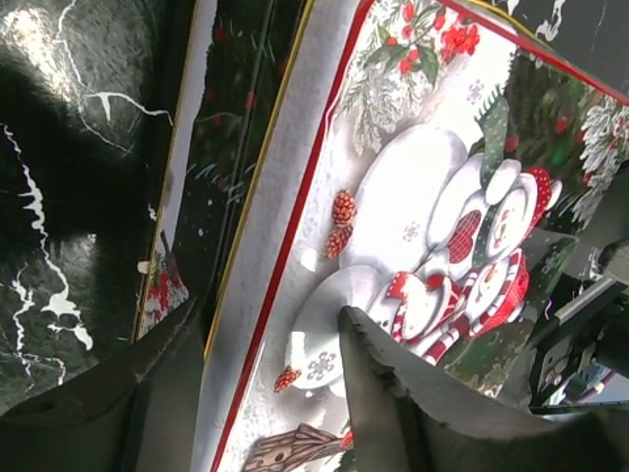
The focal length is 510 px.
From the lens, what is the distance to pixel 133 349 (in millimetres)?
103

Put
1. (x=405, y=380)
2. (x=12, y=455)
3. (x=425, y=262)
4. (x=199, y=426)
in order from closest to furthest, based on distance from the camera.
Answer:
(x=12, y=455) → (x=405, y=380) → (x=199, y=426) → (x=425, y=262)

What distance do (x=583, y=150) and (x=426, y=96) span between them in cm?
12.1

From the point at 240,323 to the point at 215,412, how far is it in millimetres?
27

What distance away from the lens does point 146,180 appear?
0.555 feet

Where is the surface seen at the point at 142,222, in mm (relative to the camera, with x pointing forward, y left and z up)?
(173, 60, 5)

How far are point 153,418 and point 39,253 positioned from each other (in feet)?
0.315

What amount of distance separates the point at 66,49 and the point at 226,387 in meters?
0.105

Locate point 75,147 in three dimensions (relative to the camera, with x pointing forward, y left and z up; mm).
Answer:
(152, 73, 27)

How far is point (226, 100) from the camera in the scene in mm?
140

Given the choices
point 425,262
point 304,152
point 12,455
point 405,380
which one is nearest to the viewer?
point 12,455

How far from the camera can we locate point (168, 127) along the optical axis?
16.8 cm

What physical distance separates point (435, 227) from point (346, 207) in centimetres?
4.6

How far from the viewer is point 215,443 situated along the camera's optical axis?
141 mm

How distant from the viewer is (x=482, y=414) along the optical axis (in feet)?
0.243

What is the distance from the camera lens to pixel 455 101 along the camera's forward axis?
0.147 metres

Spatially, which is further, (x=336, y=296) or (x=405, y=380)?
(x=336, y=296)

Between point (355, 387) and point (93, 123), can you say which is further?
point (93, 123)

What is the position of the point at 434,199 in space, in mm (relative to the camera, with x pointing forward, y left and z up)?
(161, -37, 11)

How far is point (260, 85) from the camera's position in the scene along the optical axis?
0.126 metres

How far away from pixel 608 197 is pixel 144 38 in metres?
0.224

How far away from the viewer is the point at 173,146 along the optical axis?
16.6cm

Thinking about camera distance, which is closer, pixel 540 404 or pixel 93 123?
pixel 93 123
